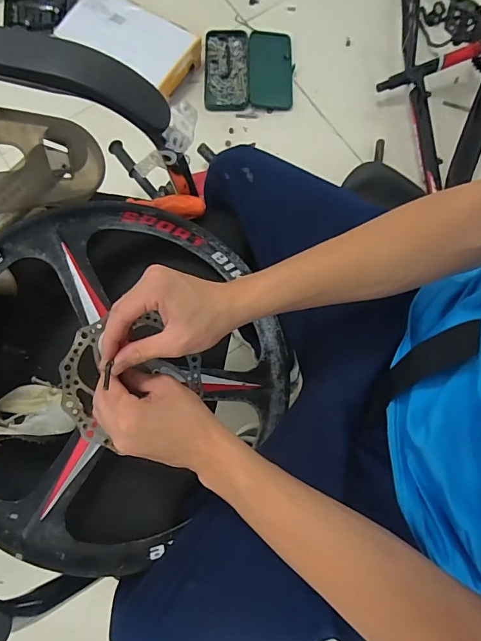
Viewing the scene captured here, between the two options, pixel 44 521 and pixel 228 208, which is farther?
pixel 228 208

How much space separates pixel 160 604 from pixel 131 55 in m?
1.33

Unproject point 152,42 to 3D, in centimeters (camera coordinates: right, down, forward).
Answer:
(-25.4, -76.4, 116.9)

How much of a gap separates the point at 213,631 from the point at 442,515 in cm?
25.9

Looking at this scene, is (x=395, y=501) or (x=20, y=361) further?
(x=20, y=361)

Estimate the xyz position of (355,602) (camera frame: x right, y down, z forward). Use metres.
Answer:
(0.076, 0.193, 0.277)

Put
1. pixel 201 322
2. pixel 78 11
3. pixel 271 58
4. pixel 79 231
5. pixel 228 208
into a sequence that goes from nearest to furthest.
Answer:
pixel 201 322
pixel 79 231
pixel 228 208
pixel 78 11
pixel 271 58

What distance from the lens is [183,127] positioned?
0.47 meters

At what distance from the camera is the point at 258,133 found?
1174 mm

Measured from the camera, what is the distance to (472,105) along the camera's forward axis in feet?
4.00

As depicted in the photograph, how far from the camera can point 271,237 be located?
56.9 centimetres

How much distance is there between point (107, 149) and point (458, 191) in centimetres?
79.8

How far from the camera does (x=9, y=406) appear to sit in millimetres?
474

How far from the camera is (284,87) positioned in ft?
3.96

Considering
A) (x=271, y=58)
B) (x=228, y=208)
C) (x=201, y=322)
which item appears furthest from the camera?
(x=271, y=58)

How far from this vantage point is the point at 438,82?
128.4cm

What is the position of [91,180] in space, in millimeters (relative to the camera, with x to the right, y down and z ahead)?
(-188, -170, 502)

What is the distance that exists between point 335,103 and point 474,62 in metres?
0.35

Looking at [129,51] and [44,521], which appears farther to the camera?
[129,51]

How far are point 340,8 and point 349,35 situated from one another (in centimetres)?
9.6

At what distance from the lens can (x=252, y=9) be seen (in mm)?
1272

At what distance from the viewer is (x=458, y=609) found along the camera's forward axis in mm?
263

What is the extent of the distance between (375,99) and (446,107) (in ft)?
0.62
